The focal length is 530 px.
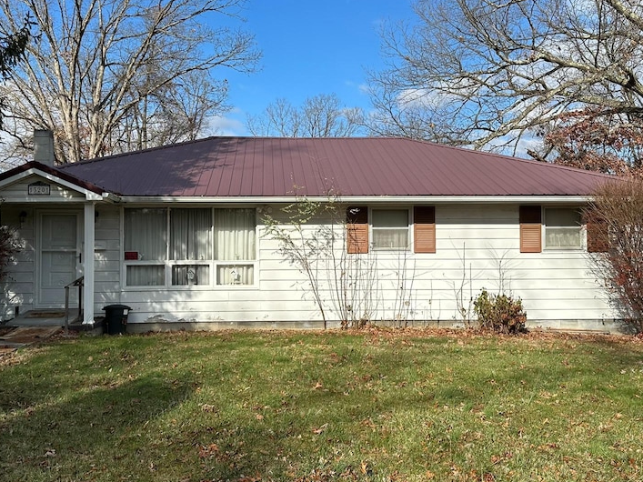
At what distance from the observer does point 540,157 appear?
19.1 meters

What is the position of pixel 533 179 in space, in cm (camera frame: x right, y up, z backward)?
(437, 127, -1123)

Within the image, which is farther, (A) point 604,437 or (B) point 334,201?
(B) point 334,201

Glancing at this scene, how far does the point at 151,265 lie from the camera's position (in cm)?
1031

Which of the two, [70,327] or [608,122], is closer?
[70,327]

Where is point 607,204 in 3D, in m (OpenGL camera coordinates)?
(5.17, 0.67, -9.92)

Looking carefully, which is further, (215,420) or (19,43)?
(19,43)

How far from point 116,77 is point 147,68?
1651 millimetres

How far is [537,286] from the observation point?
36.1 feet

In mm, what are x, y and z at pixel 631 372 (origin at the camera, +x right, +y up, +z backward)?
(3931, -1671, -6982)

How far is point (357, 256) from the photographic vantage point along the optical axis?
1066cm

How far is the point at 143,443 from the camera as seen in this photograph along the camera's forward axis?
14.8 ft

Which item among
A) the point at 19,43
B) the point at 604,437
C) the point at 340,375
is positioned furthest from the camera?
the point at 19,43

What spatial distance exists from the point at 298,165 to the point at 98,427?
7.98 metres

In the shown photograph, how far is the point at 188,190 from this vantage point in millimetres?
10043

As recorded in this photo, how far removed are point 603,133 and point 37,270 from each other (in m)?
16.6

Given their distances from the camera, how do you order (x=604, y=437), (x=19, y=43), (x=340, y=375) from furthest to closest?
(x=19, y=43) > (x=340, y=375) > (x=604, y=437)

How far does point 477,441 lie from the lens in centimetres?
465

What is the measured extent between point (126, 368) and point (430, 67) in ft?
52.2

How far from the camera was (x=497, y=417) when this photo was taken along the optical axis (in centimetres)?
524

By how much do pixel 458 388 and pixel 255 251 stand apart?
17.9 ft

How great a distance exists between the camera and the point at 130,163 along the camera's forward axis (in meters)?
11.8

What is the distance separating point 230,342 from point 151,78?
2189 cm
